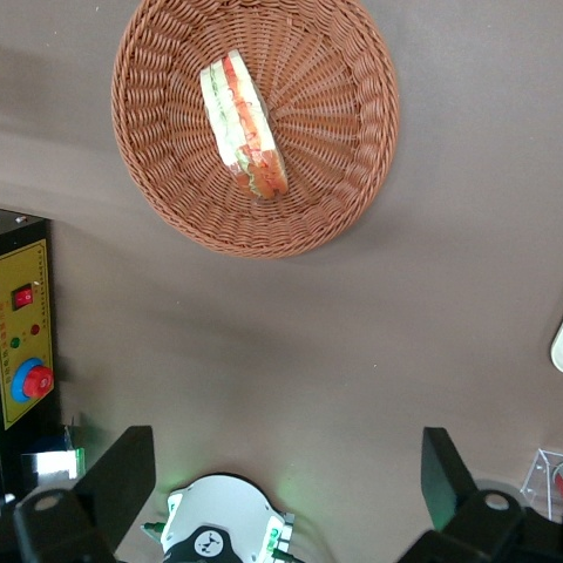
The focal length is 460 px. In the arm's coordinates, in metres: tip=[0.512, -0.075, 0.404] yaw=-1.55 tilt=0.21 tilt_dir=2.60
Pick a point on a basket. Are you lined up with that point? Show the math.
Basket: pixel (316, 55)
Spot straight below the gripper: (347, 227)
Error right in the picture ≈ -0.035 m
Error up in the picture ≈ 0.175 m
Picture right, in the arm's axes = (cos(yaw), sin(yaw)) = (cos(-1.55), sin(-1.55)) = (0.021, -1.000)
Picture up, in the arm's axes = (-sin(yaw), cos(yaw)) = (1.000, 0.021)
Move = error right * picture right + error up * picture up = -0.035 * (0.021, -1.000) + 0.175 * (1.000, 0.021) = (0.174, 0.039) m
Goal = tip + move = (0.512, -0.075) + (0.174, 0.039) = (0.686, -0.036) m
Distance to move = sqrt(0.174^2 + 0.039^2) = 0.178 m
Lined up (within 0.02 m)? 0.178 >= 0.02, so no
